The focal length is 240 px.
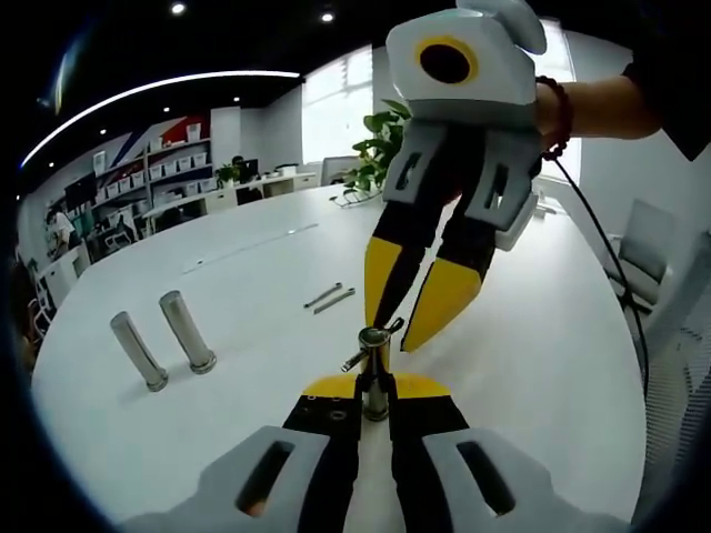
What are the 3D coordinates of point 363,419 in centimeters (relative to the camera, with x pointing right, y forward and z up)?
(-0.4, 11.7, -8.6)

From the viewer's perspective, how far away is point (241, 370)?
14.6 cm

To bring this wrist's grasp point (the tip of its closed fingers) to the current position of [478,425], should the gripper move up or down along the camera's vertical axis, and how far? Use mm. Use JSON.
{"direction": "down", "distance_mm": 32}

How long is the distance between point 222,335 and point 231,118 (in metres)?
5.62

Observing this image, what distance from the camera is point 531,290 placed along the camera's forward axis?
0.768 ft

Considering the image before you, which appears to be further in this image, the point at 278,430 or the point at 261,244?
the point at 261,244

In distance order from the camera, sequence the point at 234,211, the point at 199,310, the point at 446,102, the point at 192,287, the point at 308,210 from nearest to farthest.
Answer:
1. the point at 446,102
2. the point at 199,310
3. the point at 192,287
4. the point at 308,210
5. the point at 234,211

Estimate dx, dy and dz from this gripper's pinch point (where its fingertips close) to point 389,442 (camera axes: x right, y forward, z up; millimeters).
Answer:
(7, -13, -35)

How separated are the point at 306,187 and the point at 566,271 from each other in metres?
3.31

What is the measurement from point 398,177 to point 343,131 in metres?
3.66

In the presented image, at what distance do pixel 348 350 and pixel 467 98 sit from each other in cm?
17.8

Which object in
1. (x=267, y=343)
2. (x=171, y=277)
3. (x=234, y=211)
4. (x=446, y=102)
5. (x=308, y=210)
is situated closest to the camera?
(x=446, y=102)

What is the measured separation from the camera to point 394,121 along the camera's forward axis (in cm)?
65.7

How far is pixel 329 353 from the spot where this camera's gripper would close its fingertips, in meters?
0.06

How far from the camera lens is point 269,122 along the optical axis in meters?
4.24

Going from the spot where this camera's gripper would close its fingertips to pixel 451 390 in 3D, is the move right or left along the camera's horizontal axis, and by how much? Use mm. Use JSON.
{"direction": "right", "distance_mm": 49}

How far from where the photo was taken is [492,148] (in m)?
0.10

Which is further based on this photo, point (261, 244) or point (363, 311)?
point (261, 244)

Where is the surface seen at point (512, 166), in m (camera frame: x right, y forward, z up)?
(0.068, 0.089, 0.050)

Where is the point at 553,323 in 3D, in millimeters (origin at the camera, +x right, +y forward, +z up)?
(181, 177, -52)

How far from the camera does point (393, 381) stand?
92 millimetres

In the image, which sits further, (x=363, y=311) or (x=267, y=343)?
(x=363, y=311)

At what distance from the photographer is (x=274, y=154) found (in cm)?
443.3

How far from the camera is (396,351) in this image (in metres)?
0.17

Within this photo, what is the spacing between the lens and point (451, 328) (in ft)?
0.62

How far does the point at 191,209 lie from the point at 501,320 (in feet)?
13.65

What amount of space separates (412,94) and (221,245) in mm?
442
